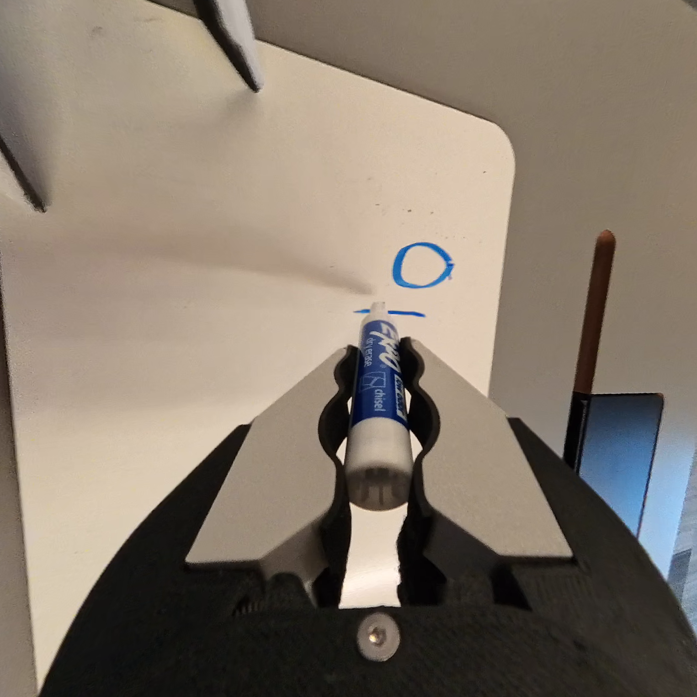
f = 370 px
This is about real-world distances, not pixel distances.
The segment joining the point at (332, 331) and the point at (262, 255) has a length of 4.8 cm.
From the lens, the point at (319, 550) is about 6.8 cm away.
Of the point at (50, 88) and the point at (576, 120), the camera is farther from the point at (576, 120).
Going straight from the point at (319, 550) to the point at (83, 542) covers 15.3 cm.
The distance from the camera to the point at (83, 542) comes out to 16.6 cm.
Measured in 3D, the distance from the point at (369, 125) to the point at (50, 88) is 12.3 cm.
